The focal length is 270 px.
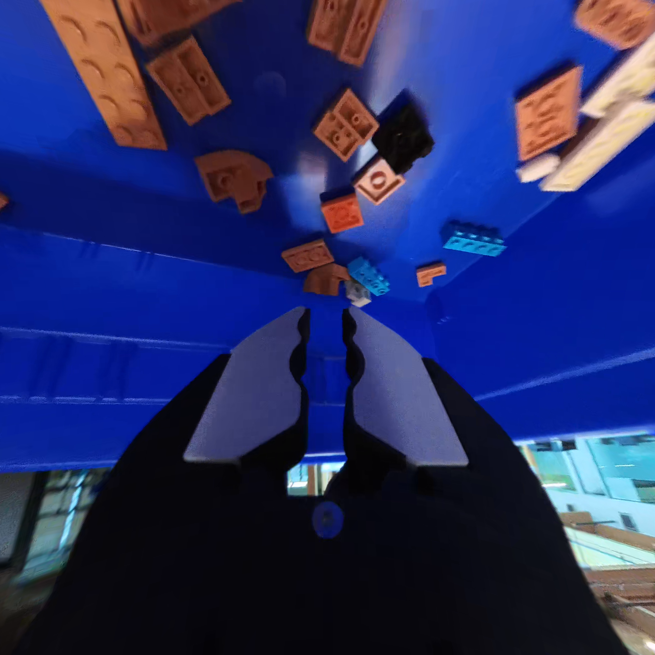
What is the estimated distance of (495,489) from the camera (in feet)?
0.19

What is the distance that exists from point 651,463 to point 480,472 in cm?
728.7

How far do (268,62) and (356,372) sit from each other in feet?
0.32

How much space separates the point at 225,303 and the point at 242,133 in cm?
8.2

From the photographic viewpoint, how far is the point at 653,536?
4464mm

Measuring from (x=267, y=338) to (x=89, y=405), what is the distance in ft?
0.27

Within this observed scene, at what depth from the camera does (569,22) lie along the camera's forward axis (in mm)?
75

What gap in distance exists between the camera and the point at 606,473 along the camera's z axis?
16.202 ft

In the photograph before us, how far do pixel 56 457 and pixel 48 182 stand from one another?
0.10m

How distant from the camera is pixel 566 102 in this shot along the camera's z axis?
0.295ft

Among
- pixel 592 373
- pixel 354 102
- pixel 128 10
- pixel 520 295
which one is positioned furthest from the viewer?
pixel 520 295

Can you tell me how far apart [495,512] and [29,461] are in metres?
0.15

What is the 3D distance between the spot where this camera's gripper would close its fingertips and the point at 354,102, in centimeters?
8.6

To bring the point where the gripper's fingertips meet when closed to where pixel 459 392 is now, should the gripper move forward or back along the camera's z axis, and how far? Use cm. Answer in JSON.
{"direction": "back", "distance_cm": 6.2}

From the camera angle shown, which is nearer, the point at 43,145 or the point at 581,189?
the point at 43,145

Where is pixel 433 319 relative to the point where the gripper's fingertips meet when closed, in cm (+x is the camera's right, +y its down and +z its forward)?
(7.5, 0.3, 5.0)

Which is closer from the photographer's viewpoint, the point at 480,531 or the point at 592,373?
the point at 480,531

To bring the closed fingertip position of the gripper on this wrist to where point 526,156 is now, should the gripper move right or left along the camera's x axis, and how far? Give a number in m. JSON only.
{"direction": "right", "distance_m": 0.075}

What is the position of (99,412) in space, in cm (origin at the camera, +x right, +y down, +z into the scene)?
(-9.4, 3.5, 11.4)

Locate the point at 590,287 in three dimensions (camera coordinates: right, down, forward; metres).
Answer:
(0.108, -0.016, 0.113)

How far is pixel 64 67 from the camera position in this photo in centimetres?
7.8

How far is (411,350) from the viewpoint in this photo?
99 millimetres

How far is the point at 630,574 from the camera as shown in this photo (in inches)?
158.80

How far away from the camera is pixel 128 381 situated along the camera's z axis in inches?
4.76

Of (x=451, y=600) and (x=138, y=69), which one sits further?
(x=138, y=69)

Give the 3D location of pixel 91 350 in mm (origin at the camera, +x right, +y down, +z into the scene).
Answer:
(-104, 10, 120)

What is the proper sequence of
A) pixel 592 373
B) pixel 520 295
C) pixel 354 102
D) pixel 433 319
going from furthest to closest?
pixel 433 319
pixel 520 295
pixel 592 373
pixel 354 102
